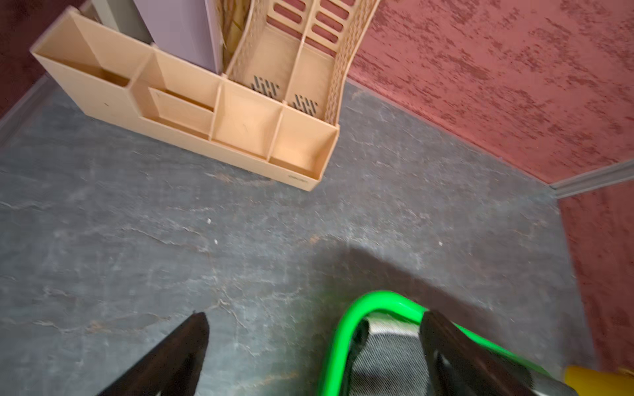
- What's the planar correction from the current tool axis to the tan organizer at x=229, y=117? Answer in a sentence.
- It's 12.7 cm left and 3.6 cm up in the gripper's frame.
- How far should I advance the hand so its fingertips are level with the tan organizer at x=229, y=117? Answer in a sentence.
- In the gripper's forward direction, the gap from the tips to the tan organizer at x=229, y=117 measures 28.6 cm.
